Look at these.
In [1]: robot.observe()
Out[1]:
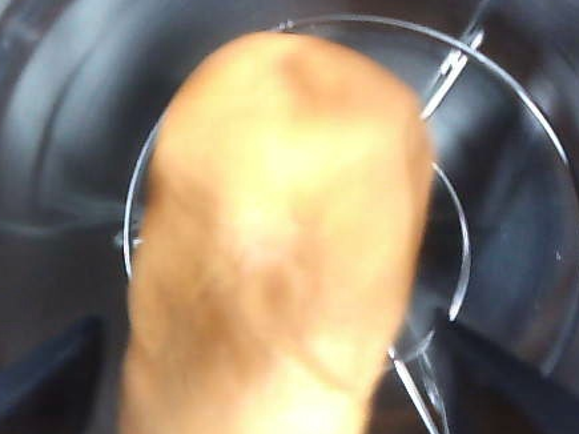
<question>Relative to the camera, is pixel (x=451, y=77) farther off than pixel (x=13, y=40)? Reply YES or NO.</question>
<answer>YES</answer>
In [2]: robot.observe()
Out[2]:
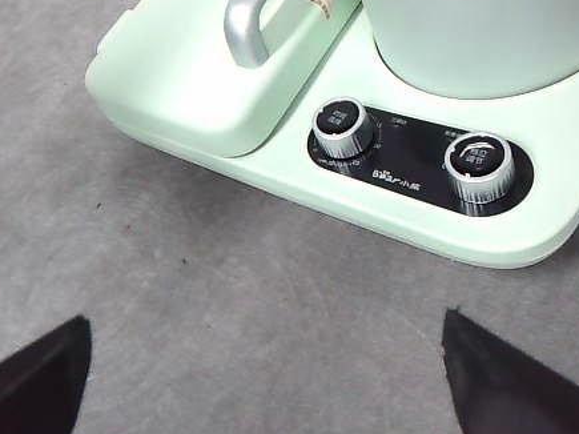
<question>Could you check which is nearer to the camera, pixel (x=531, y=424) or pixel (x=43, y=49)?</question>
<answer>pixel (x=531, y=424)</answer>
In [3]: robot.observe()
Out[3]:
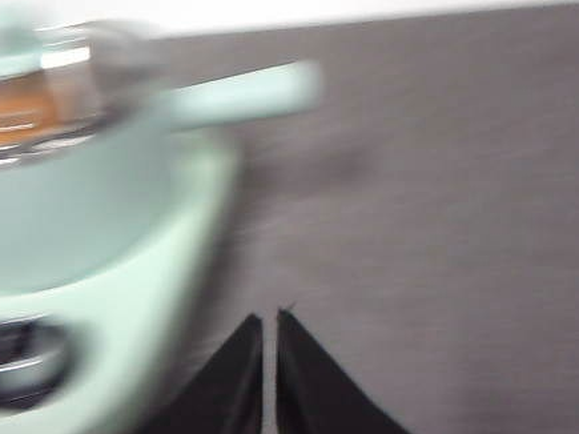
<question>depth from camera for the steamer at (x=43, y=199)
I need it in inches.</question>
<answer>11.7</answer>
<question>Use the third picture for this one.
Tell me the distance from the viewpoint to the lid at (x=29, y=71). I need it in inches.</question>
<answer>12.6</answer>
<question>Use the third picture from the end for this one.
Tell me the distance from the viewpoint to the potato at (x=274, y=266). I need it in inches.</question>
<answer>3.8</answer>
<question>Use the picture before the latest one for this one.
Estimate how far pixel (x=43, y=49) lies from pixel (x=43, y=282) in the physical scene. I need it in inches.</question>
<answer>12.1</answer>
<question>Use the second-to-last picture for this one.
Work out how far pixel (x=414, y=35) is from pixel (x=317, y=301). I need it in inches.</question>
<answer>6.7</answer>
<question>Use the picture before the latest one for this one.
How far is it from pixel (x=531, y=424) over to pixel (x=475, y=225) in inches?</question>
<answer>9.1</answer>
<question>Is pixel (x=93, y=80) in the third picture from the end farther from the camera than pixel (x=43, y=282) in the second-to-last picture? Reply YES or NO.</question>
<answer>NO</answer>
